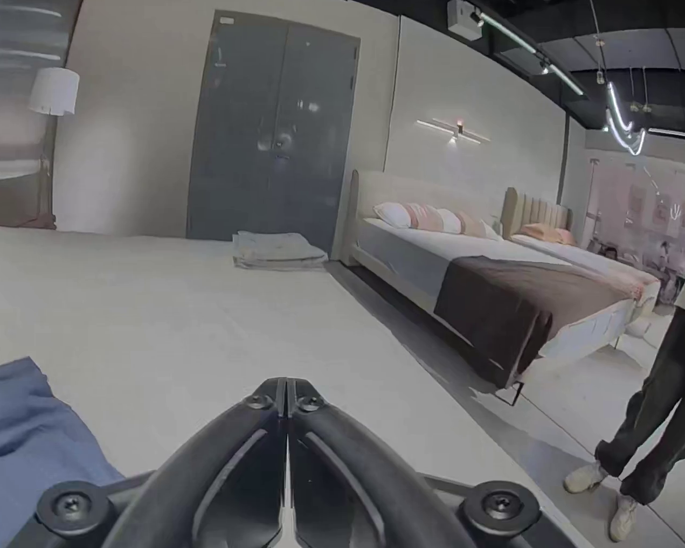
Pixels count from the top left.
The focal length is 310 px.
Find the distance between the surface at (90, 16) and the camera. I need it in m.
Approx. 1.40 meters

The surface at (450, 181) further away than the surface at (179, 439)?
Yes

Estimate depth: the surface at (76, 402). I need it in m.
Approx. 0.27 meters

